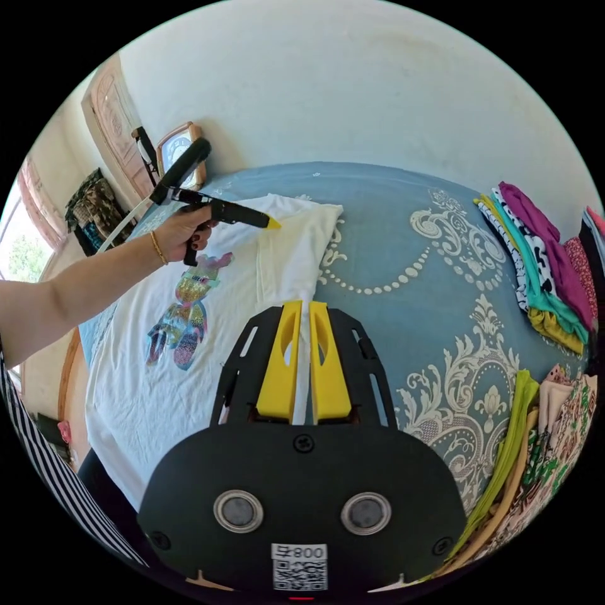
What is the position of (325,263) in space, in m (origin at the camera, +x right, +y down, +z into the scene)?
(0.040, -0.076, 0.291)

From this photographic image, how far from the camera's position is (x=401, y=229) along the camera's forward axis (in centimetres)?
30.3

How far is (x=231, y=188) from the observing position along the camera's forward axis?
1.797 feet

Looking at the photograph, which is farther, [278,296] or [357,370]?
[278,296]

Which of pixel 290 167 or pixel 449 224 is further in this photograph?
pixel 290 167

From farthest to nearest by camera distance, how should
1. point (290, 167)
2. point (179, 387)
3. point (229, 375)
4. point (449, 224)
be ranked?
1. point (290, 167)
2. point (449, 224)
3. point (179, 387)
4. point (229, 375)

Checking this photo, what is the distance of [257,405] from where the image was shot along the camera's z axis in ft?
0.199

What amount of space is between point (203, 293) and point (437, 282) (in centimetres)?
40.9

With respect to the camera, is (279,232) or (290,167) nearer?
(279,232)

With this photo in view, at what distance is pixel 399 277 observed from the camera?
0.251 meters

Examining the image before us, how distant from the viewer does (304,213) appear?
363mm

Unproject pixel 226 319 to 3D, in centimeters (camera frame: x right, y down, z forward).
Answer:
(-12.0, 1.7, 26.7)

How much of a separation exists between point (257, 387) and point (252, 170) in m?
0.860

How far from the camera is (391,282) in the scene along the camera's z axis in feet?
0.823

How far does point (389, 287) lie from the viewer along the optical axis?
24.7 centimetres

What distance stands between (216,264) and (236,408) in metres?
0.347

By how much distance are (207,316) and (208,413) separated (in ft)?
0.507

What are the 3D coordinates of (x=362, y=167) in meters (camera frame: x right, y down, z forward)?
(0.203, -0.472, 0.464)

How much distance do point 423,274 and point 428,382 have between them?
167 millimetres

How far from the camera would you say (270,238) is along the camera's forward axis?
342mm

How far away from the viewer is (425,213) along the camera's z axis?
31.6cm

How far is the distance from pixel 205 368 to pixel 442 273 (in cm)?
40.5

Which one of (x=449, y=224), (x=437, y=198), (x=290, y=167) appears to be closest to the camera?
(x=449, y=224)
